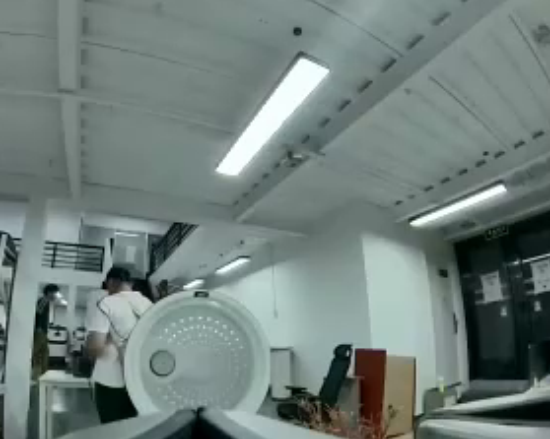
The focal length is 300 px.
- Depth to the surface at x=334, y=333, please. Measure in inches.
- Approx. 147.1 inches
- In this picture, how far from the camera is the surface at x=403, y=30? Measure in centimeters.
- Approx. 181.5 centimeters
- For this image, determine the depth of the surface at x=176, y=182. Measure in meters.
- Approx. 3.267 meters
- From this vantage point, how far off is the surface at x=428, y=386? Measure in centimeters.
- Approx. 360.1 centimeters
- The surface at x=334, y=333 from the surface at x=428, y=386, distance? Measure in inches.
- Approx. 60.6 inches
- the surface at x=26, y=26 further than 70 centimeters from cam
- Yep
